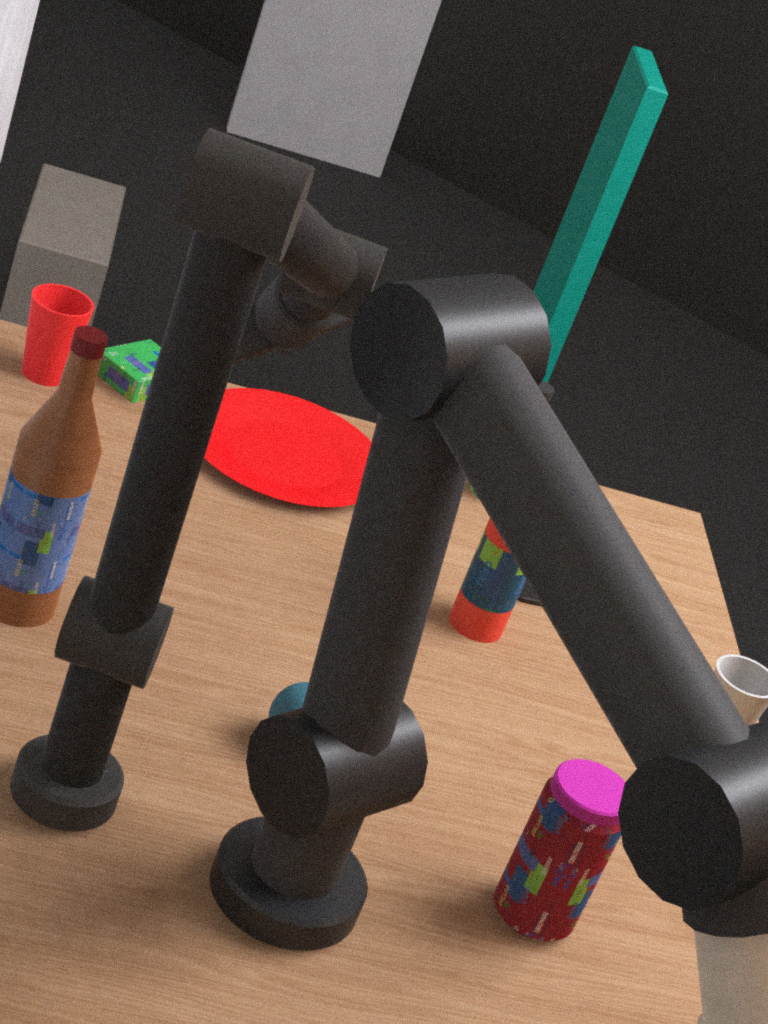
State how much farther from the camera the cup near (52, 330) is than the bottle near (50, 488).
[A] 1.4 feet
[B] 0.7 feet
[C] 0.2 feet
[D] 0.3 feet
[A]
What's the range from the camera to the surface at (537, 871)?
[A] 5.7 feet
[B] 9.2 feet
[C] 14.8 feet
[A]
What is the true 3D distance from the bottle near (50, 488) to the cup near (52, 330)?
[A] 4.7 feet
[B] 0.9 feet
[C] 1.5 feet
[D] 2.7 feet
[C]
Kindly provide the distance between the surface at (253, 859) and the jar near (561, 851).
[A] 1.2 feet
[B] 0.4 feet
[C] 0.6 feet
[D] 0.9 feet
[D]
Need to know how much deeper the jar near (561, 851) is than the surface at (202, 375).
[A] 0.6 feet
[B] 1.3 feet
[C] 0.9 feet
[C]
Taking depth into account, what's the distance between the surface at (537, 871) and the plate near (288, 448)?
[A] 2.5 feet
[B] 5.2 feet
[A]
